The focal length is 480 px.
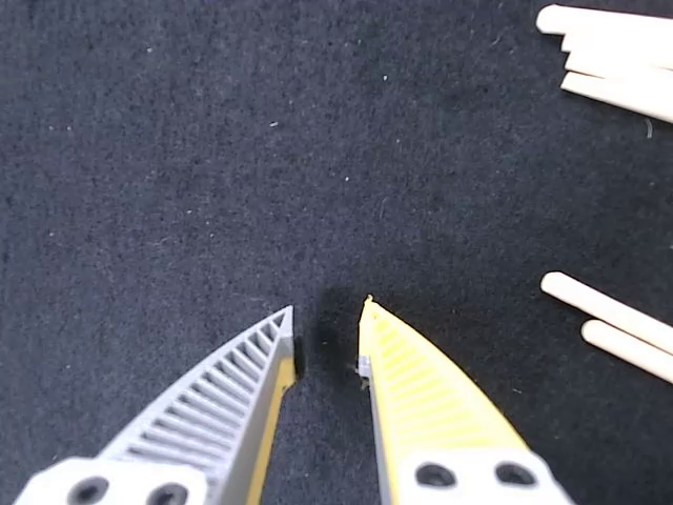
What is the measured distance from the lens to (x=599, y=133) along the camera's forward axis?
11.4 cm

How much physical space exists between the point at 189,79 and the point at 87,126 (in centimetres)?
3.2

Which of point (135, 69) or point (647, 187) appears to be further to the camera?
point (135, 69)

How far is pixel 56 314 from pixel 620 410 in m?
0.149

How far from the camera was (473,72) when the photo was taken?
11.8 cm

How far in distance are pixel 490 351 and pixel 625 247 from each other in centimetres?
4.0

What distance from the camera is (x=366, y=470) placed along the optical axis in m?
0.123

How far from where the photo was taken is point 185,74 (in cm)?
13.0

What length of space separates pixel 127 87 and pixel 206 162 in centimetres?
3.1

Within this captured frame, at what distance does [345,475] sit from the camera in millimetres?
124

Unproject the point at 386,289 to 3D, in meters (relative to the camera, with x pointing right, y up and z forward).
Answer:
(0.016, -0.011, 0.122)

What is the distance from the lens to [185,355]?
13.0cm

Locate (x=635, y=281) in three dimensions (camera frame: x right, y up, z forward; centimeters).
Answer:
(7.3, -0.8, 11.3)

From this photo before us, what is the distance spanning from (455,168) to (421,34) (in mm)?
35

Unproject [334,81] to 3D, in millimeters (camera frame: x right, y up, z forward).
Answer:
(3, 42, 123)

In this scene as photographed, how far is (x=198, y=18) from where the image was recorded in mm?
129

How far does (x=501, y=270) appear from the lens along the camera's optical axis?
117 millimetres

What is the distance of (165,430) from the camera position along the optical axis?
3.23 inches
